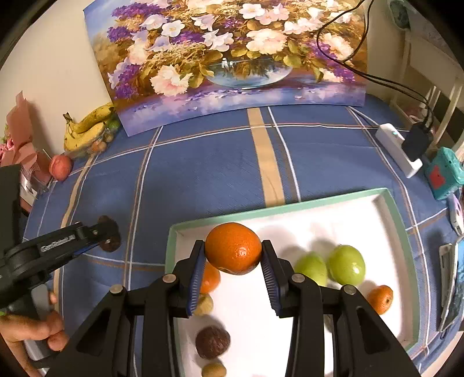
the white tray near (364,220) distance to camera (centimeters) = 18.2
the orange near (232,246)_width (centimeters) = 3.5
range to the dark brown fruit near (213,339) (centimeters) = 12.5
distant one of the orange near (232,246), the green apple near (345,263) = green apple
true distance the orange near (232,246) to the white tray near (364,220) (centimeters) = 19.2
